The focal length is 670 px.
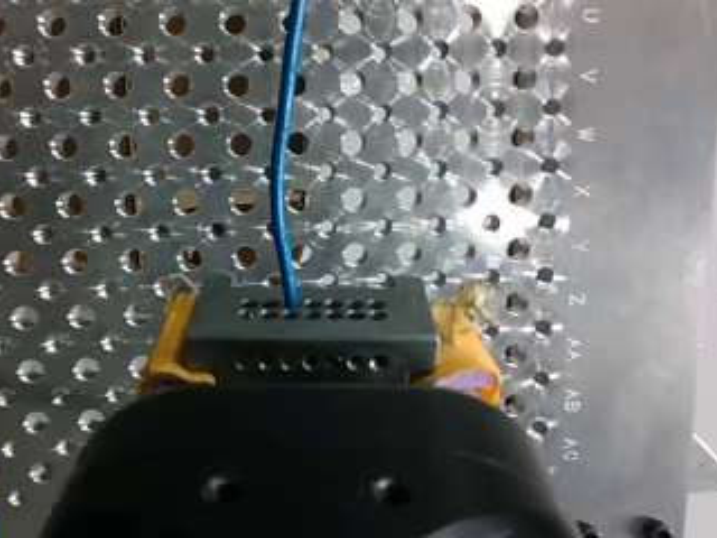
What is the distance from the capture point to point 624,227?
0.844 feet

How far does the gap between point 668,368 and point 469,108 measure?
127mm

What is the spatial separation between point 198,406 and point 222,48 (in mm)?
175

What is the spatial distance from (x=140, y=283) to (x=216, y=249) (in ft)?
0.10

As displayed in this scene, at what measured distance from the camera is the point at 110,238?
0.23m

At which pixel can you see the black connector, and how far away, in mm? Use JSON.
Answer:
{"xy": [308, 326], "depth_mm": 112}

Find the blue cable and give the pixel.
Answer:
(281, 144)

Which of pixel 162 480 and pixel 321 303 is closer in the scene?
pixel 162 480

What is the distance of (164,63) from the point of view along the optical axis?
227 mm

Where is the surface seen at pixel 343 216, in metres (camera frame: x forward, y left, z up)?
(0.243, 0.005, 0.019)

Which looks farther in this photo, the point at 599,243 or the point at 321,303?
the point at 599,243

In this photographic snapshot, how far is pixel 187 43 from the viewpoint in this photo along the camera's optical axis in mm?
227

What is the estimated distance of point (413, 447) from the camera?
0.08 meters

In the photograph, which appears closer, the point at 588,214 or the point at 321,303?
the point at 321,303

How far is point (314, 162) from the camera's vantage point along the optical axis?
0.784 feet

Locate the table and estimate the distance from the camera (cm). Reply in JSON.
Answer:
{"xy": [5, 169], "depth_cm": 22.6}

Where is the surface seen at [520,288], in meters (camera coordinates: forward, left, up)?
(0.256, -0.060, -0.007)

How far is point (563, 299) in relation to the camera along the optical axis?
259 mm

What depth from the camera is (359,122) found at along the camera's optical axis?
0.24 meters
